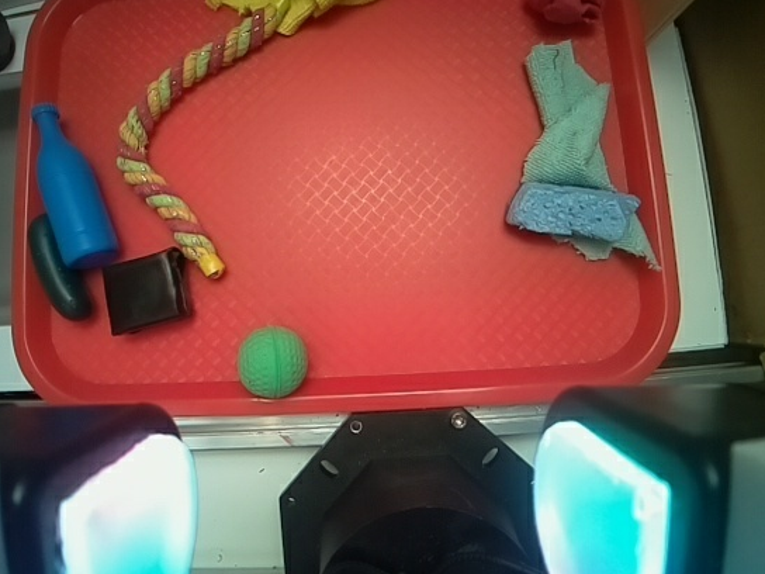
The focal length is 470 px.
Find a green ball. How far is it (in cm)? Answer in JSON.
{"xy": [272, 362], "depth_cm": 27.3}
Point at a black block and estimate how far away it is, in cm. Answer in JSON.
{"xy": [148, 293], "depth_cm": 29.4}
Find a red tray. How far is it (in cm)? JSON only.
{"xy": [384, 175], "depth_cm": 31.5}
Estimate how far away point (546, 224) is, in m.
0.29
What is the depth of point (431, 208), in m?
0.31
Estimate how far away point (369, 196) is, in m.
0.31
